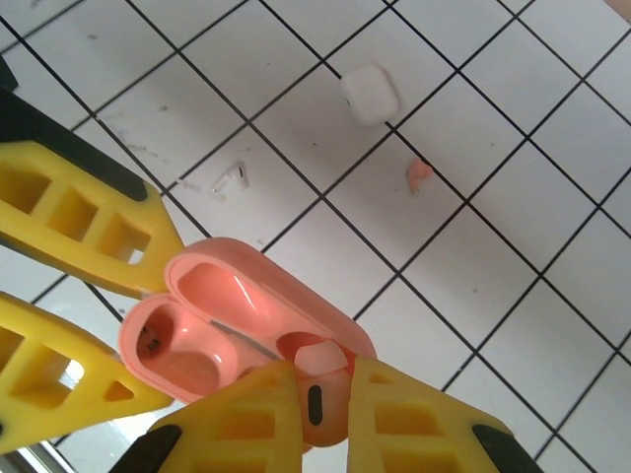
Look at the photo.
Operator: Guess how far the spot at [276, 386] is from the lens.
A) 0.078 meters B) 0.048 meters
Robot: A
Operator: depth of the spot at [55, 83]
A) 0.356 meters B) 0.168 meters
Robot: A
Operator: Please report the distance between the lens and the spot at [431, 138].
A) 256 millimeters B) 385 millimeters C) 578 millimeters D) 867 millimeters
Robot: B
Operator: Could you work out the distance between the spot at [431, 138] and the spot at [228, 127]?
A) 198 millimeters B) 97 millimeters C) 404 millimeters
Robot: A
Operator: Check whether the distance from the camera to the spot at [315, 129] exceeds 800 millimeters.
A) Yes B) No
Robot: B
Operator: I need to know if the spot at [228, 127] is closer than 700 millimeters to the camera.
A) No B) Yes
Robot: B
